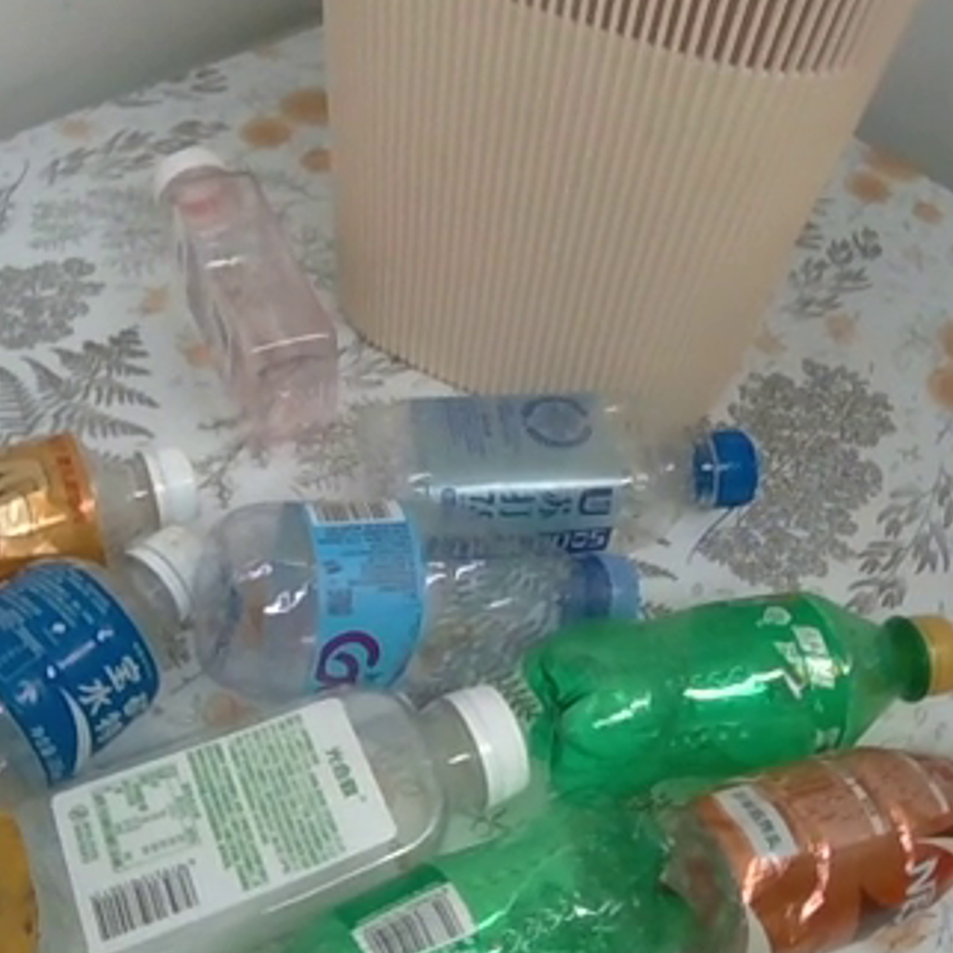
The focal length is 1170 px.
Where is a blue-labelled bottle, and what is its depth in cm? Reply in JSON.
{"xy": [578, 472], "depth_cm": 44.8}
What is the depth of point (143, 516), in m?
0.43
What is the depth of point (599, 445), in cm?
45.9
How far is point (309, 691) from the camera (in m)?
0.39
